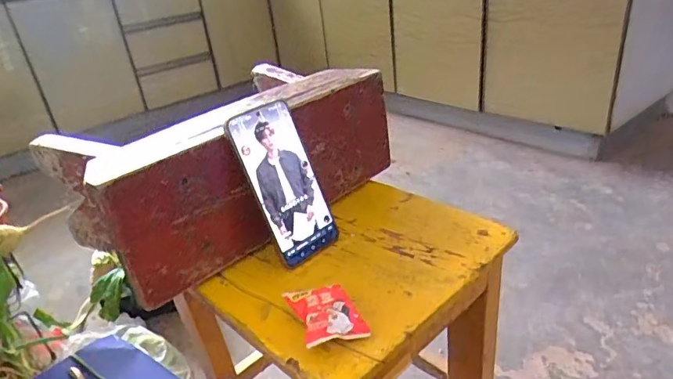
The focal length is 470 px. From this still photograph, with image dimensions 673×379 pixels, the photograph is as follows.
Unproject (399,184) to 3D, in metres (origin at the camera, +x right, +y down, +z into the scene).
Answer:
(0.304, -0.025, 2.270)

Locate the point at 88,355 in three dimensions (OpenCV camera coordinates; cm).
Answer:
(-43.2, 29.0, 82.0)

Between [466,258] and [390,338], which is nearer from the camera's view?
[390,338]

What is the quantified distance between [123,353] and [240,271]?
1.567 feet

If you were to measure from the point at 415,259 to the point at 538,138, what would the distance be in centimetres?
220.2

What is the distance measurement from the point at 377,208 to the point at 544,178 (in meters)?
1.445

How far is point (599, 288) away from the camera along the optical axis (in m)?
1.126

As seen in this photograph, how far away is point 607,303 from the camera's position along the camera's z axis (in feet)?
3.537

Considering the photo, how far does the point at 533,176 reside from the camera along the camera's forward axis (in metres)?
1.889

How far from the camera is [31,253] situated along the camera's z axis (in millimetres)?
1409

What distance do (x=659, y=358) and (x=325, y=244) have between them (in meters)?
0.823

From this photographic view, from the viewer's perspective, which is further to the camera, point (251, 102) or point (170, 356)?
point (170, 356)

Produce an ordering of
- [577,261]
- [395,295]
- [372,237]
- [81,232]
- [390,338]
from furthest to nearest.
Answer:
[577,261]
[81,232]
[372,237]
[395,295]
[390,338]

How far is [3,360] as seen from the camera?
2.498ft

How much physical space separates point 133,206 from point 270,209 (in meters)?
0.126

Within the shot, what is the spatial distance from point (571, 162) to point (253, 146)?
1826 millimetres

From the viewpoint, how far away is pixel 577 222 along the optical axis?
1430mm

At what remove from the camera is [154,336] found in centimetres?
106.6

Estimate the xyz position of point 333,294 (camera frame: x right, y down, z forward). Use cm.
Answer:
(-0.2, 9.3, 41.9)

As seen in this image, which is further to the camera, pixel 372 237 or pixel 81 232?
pixel 81 232

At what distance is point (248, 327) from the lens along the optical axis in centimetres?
41.9

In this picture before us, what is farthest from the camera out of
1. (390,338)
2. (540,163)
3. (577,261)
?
(540,163)

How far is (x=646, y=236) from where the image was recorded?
1307mm
